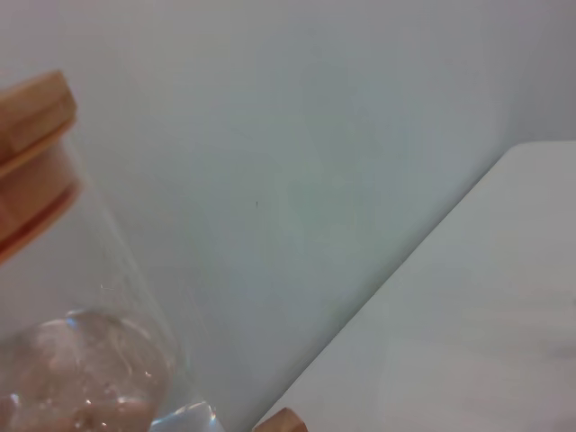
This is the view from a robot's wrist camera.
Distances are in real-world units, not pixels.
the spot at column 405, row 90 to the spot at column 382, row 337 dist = 25.4 centimetres
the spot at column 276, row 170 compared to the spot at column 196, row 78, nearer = The spot at column 196, row 78
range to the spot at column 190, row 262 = 41.1 centimetres
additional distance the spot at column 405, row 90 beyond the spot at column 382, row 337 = 7.6 centimetres
